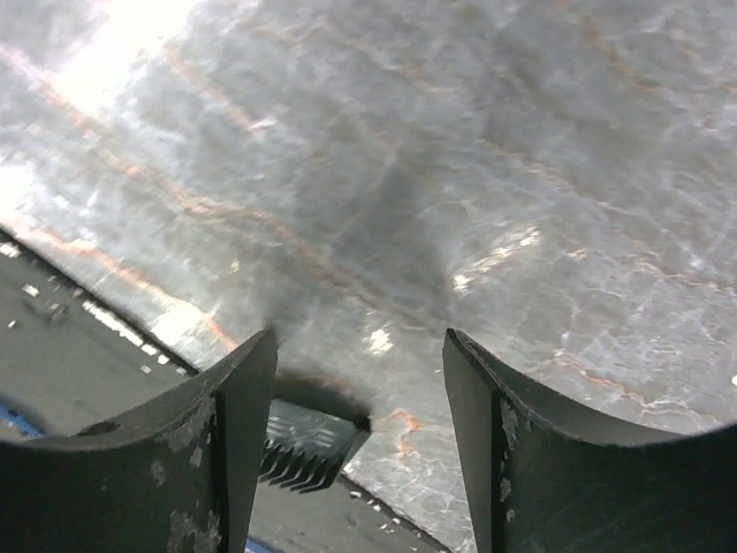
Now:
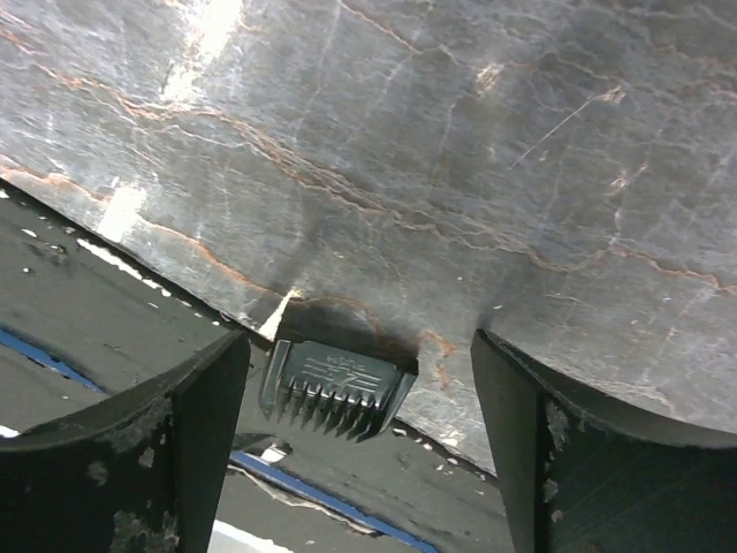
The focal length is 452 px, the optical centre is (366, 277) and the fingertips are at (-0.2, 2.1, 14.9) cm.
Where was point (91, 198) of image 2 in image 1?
[111, 268]
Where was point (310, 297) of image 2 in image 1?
[304, 375]
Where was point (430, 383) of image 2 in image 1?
[392, 453]
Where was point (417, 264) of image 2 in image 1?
[404, 357]
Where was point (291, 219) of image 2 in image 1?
[306, 310]
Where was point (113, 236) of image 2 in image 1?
[123, 304]
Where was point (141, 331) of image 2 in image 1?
[122, 392]
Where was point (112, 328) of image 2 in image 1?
[91, 388]
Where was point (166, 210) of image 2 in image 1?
[188, 288]
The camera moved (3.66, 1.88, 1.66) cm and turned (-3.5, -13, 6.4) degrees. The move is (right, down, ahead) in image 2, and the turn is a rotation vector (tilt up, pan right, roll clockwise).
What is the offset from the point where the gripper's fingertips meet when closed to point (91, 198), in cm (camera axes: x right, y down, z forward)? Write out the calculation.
Same point in image 1: (111, 268)
Lens distortion: small
Without the rotation = (111, 268) rotated by (3.5, 13, -6.4) degrees = (231, 263)
Parallax in x = 231 - 91 = 140 px
Pixels from centre = 231 - 366 = -135 px
Depth = (focal length * move right - pixels from centre * move ahead) / parallax = (452 * 3.66 - (-135) * 1.66) / 140 = (1654.32 - (-224.1)) / 140 = 1878.42 / 140 = 13.4 cm
Right of the camera = (x - centre x) * depth / focal length = (91 - 366) * 13.4 / 452 = -8.2 cm
Down from the camera = (y - centre y) * depth / focal length = (198 - 277) * 13.4 / 452 = -2.3 cm
From the fingertips = (right, down, depth) - fingertips = (-8.2, -2.3, 13.4) - (-0.2, 2.1, 14.9) = (-8.0, -4.4, -1.5) cm
If I closed now, would that point be between the fingertips? no
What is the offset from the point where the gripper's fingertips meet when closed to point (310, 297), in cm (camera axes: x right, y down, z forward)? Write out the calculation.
Same point in image 1: (304, 375)
Lens distortion: small
Without the rotation = (304, 375) rotated by (3.5, 13, -6.4) degrees = (417, 347)
Parallax in x = 417 - 310 = 107 px
Pixels from centre = 417 - 366 = 51 px
Depth = (focal length * move right - pixels from centre * move ahead) / parallax = (452 * 3.66 - 51 * 1.66) / 107 = (1654.32 - 84.66) / 107 = 1569.66 / 107 = 14.7 cm
Right of the camera = (x - centre x) * depth / focal length = (310 - 366) * 14.7 / 452 = -1.8 cm
Down from the camera = (y - centre y) * depth / focal length = (297 - 277) * 14.7 / 452 = 0.7 cm
From the fingertips = (right, down, depth) - fingertips = (-1.8, 0.7, 14.7) - (-0.2, 2.1, 14.9) = (-1.6, -1.4, -0.2) cm
If I closed now, would that point be between the fingertips? maybe
